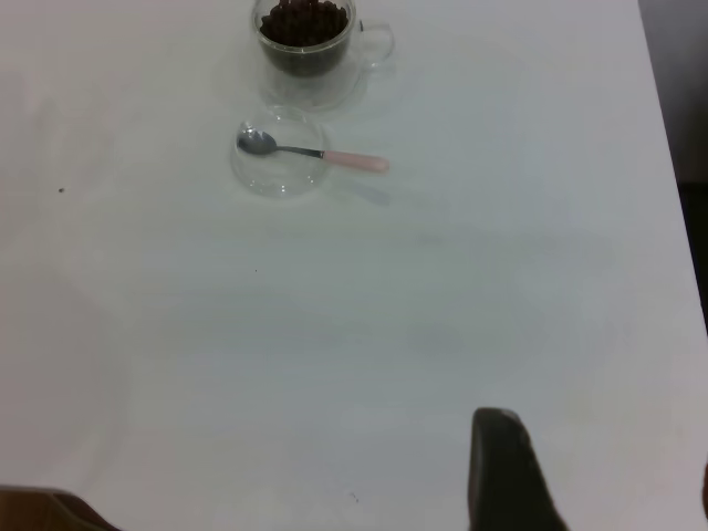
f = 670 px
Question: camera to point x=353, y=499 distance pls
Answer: Approx. 44.1 centimeters.

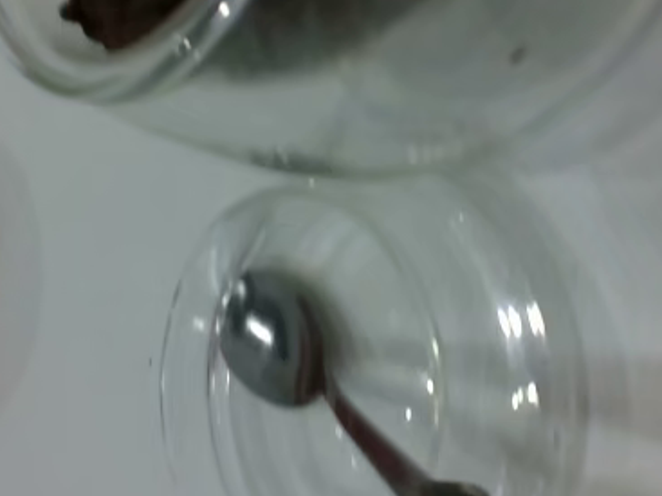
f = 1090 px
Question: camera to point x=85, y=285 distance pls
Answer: Approx. 28.9 centimeters.

